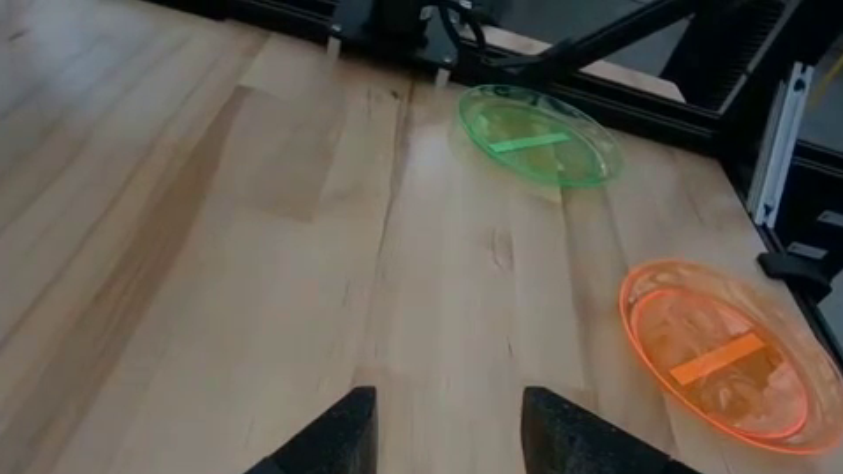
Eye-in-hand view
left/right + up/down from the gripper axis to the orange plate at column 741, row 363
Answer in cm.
21.3 centimetres to the right / 10.2 centimetres down
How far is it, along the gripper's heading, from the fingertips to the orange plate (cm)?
roughly 25.0 centimetres
